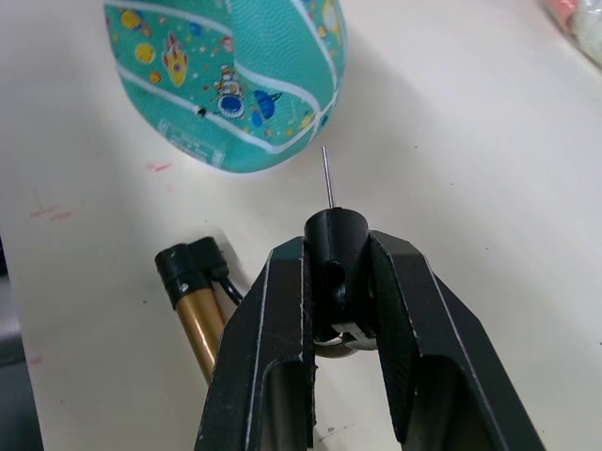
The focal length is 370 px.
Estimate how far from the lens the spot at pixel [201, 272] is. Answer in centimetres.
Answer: 25.6
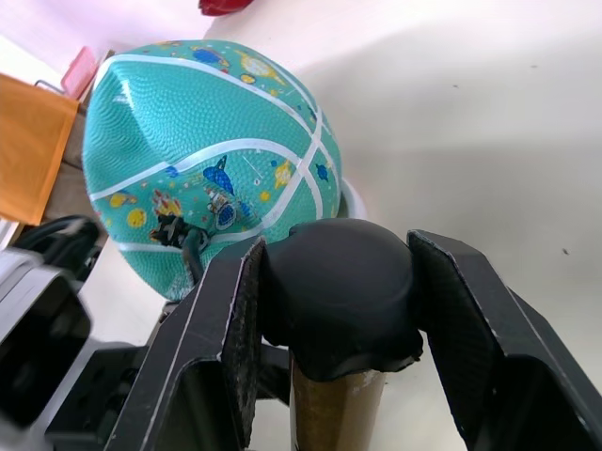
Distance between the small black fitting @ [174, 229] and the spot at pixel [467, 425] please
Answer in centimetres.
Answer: 18.0
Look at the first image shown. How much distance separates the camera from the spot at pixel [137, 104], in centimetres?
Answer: 26.9
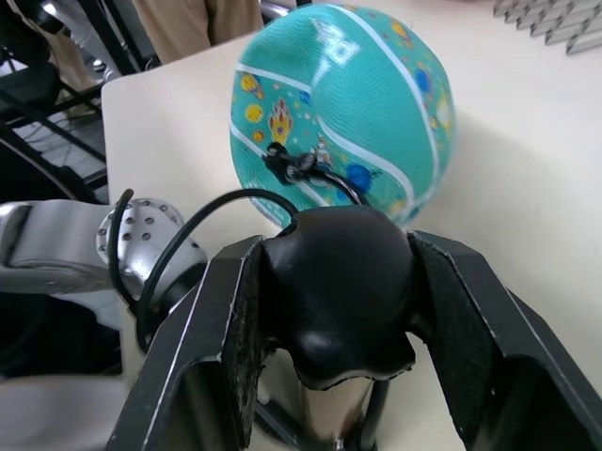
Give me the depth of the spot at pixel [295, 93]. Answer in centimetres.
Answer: 27.2
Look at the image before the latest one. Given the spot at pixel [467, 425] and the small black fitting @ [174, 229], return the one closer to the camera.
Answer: spot at pixel [467, 425]
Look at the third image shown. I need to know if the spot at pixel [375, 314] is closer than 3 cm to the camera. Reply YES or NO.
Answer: NO.
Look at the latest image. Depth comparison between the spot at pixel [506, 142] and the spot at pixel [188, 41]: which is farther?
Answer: spot at pixel [188, 41]
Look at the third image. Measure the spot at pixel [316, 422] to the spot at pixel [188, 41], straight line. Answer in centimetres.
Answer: 113.3
